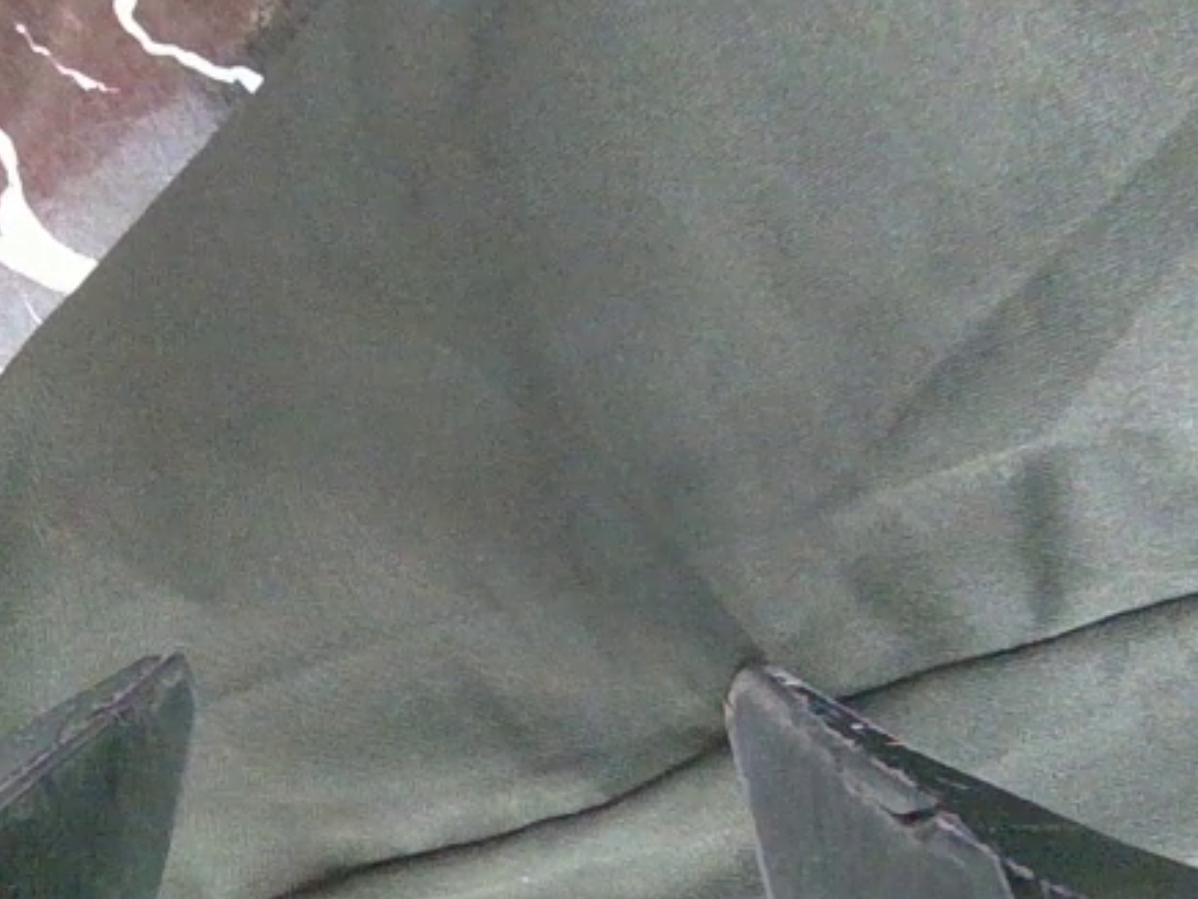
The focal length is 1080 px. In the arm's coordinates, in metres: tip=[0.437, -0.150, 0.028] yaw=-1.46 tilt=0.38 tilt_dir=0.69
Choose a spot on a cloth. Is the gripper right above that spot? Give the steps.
Cloth: at (693, 279)
Where the gripper would land: (481, 629)
Offset right in the image ≈ 0.024 m
Offset up in the image ≈ 0.056 m
Image right, in the arm's axes = (cos(yaw), sin(yaw)) = (cos(-1.46), sin(-1.46)) = (0.111, -0.994)
Image up, in the arm's axes = (-sin(yaw), cos(yaw)) = (0.994, 0.111)
Move = offset right × image right + offset up × image up = 0.024 × (0.111, -0.994) + 0.056 × (0.994, 0.111) = (0.058, -0.018) m
Target = tip + move = (0.437, -0.150) + (0.058, -0.018) = (0.495, -0.168) m
Distance to move = √(0.058² + (-0.018)²) = 0.061 m
Lined up (within 0.02 m)? 0.061 ≥ 0.02, so no
